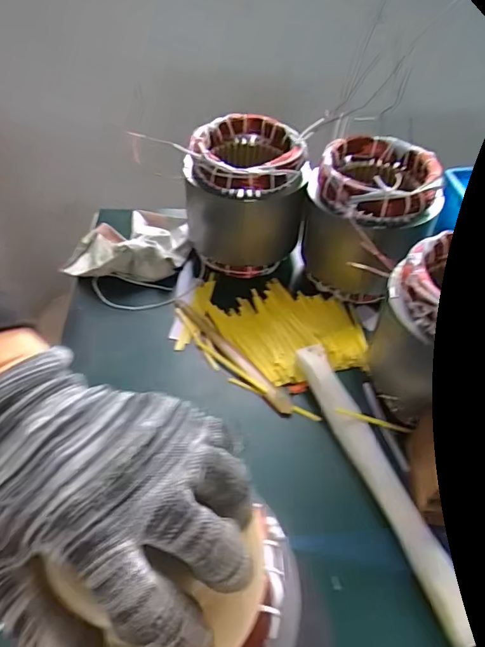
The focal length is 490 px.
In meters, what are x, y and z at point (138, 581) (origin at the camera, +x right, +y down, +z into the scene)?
(-0.035, 0.087, 0.165)

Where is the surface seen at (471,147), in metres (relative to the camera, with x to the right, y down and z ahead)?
(0.534, -0.408, 1.134)

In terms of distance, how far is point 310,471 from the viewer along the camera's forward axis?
0.486 meters

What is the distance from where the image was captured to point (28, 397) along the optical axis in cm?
21.2

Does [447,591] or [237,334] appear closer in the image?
[447,591]

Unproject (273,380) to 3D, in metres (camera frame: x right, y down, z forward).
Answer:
(0.035, 0.064, 0.549)

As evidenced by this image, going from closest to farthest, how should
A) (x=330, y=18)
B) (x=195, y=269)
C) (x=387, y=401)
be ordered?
1. (x=387, y=401)
2. (x=195, y=269)
3. (x=330, y=18)

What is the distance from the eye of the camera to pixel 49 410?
0.210m

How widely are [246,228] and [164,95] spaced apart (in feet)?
3.404

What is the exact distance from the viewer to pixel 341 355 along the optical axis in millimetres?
565

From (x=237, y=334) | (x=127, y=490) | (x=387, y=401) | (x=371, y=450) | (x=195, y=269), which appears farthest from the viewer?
(x=195, y=269)

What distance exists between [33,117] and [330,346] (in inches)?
53.35

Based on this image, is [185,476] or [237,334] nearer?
[185,476]

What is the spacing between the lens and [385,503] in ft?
1.470

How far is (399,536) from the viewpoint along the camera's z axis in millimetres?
430

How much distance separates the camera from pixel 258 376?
552mm

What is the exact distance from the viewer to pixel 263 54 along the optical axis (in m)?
1.305

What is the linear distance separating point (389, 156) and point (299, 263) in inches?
7.07

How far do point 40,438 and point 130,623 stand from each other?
7.9 cm

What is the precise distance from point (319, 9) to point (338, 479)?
109.5 cm

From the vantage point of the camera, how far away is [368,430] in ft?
1.598

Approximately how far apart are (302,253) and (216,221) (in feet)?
0.422

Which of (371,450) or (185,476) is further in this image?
(371,450)
